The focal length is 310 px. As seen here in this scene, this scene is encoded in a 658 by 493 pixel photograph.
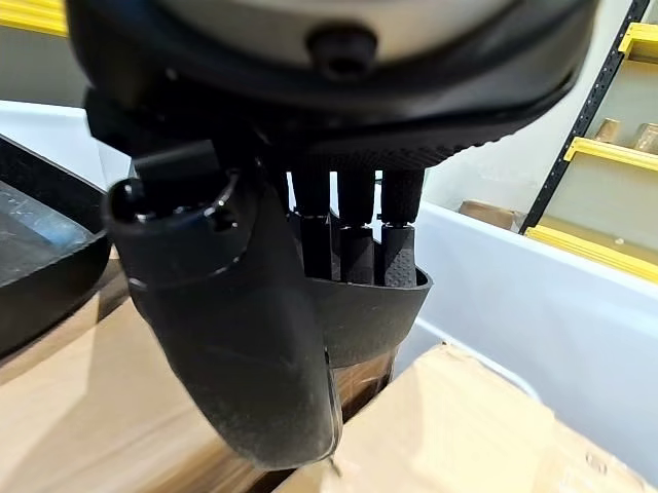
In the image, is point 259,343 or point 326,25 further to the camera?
point 259,343

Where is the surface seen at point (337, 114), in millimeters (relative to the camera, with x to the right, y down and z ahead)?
(1, -24, 51)

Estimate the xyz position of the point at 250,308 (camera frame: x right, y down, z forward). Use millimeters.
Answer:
(-16, 10, 61)

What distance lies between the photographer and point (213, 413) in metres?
0.073

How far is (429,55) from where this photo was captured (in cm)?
4.4

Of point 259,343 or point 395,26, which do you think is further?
point 259,343

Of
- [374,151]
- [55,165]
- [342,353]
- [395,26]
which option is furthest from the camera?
[55,165]

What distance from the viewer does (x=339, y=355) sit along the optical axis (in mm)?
90

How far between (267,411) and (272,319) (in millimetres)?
27

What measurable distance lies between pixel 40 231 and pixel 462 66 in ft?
1.102

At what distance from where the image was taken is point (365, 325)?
9.0 centimetres

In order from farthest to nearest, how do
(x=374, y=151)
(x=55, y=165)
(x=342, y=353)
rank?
(x=55, y=165), (x=342, y=353), (x=374, y=151)

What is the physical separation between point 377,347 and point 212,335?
5.3cm

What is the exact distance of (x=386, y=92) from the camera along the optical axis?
0.048 meters

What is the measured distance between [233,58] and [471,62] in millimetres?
34

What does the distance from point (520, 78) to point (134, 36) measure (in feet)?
0.183

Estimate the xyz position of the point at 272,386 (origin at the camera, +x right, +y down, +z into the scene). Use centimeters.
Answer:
(-1.3, 3.0, 7.1)

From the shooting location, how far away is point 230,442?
80 millimetres

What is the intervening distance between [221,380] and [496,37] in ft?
0.254

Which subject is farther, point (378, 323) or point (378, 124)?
point (378, 323)

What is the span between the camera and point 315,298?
7.7cm

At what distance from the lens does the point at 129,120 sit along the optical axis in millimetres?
51

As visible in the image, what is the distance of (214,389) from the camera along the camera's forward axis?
2.71 inches
